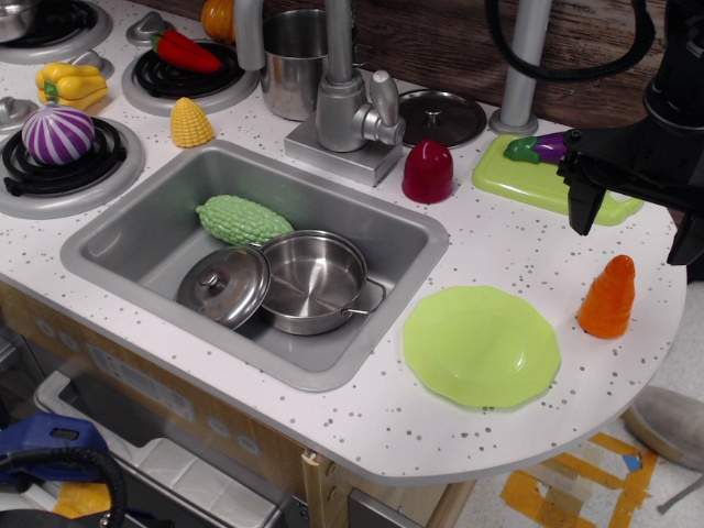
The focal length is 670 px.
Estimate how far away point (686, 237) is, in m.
0.359
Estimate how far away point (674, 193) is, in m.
0.356
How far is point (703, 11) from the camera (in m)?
0.230
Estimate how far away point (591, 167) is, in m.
0.364
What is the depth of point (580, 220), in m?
0.390
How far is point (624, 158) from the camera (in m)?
0.348
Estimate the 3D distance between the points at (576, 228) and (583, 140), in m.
0.061
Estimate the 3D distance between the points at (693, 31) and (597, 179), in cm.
9.9
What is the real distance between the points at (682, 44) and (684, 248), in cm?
12.6
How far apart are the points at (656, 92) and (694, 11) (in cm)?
8.3
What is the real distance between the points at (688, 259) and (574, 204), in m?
0.069
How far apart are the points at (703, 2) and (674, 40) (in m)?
0.053
